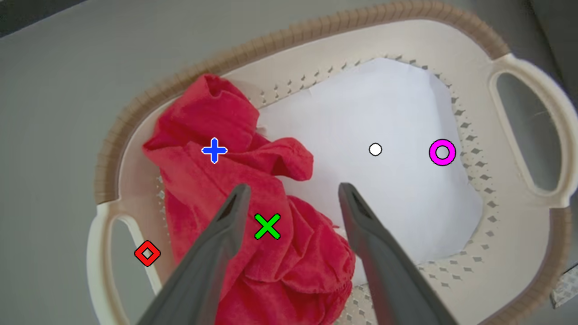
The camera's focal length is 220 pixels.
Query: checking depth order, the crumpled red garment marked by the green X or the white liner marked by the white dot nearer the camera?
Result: The crumpled red garment is nearer the lens.
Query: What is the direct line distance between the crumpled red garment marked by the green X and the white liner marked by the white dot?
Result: Best guess: 134 mm.
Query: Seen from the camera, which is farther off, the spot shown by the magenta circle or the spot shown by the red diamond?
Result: The spot shown by the magenta circle is more distant.
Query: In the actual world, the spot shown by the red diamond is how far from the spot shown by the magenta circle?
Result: Approximately 268 mm.
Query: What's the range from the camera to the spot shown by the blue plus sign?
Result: The spot shown by the blue plus sign sits about 157 mm away.
